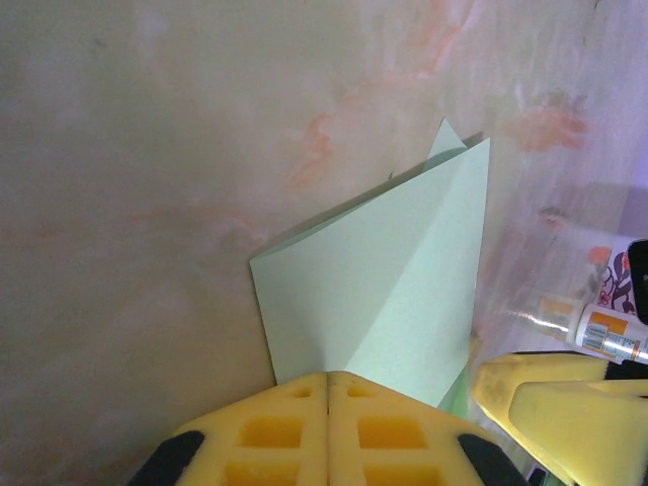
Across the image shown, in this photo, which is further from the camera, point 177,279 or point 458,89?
point 458,89

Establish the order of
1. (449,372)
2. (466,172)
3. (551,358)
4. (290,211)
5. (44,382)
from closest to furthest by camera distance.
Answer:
(44,382) < (290,211) < (466,172) < (449,372) < (551,358)

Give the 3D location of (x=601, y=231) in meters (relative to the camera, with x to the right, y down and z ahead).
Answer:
(0.283, -0.012, 0.401)

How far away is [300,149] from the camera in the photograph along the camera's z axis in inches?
2.91

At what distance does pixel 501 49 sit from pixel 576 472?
0.14m

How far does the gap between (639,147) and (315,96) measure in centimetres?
54.7

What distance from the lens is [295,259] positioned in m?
0.08

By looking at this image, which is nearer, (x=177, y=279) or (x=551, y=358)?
(x=177, y=279)

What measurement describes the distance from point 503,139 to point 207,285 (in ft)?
0.41

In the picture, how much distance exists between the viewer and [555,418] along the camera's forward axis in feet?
0.43

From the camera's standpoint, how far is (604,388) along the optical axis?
13.7 centimetres

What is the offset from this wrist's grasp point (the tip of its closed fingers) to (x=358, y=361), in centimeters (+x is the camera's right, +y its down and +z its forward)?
(0.8, 0.2, 1.2)

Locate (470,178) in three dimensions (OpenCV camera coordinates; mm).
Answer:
(49, -21, 132)

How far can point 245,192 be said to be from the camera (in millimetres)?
67

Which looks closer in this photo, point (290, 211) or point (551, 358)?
point (290, 211)

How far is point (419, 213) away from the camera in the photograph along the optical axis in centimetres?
11.2

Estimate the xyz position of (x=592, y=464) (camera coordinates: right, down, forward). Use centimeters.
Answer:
(8.3, 6.9, 12.2)

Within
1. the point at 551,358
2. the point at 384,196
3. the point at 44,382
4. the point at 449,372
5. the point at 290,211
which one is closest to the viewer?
the point at 44,382

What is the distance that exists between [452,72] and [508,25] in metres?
0.04

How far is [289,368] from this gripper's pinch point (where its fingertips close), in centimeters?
1.3

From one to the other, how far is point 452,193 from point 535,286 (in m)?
0.15

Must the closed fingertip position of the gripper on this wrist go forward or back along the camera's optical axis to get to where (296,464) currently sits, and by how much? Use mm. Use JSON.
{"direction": "back", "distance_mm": 38}

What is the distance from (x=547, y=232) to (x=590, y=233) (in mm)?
159

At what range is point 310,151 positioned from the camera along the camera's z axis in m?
0.08

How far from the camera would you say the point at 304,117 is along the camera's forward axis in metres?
0.07

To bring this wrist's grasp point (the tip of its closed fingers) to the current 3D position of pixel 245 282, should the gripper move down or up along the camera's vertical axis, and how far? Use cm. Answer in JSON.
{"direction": "up", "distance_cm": 2.3}

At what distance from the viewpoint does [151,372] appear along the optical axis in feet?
0.20
